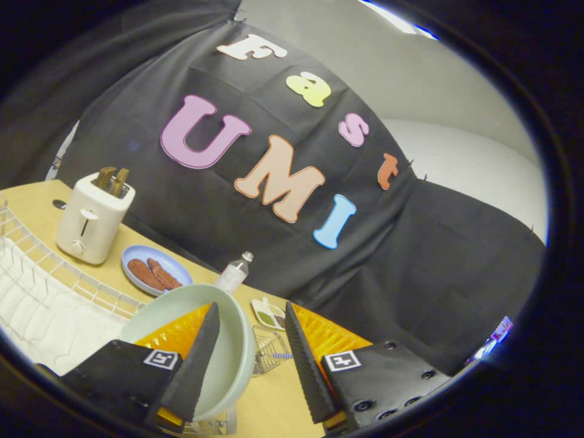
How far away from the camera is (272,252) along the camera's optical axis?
890 mm

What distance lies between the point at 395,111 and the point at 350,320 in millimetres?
3277

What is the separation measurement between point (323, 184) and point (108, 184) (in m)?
0.883

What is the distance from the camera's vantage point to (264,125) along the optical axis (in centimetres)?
76.1

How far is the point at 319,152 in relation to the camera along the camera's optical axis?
0.929m

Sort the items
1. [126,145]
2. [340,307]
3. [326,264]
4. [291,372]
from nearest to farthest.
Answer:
1. [291,372]
2. [126,145]
3. [326,264]
4. [340,307]

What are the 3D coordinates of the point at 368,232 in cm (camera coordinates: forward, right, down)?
(117.0, 48.0, 8.7)

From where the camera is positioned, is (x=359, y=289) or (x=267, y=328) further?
(x=359, y=289)

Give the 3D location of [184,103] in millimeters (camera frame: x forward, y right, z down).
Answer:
(574, -397, -537)

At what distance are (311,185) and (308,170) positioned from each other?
79mm

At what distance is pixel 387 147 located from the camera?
1.239 metres

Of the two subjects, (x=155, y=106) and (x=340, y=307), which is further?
(x=340, y=307)

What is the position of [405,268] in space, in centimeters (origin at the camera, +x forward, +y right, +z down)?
(113.6, 77.1, 35.9)

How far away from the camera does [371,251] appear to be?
125.9 centimetres

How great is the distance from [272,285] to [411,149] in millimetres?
2337

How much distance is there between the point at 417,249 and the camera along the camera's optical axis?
1170mm

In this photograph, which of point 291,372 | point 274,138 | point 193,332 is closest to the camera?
point 193,332

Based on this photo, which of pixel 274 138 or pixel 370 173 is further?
pixel 370 173

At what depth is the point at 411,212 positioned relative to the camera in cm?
136.4

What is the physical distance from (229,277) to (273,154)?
0.592 metres

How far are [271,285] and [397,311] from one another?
0.831 meters

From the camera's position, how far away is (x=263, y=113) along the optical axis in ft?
2.449

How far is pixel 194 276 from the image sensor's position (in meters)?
0.563
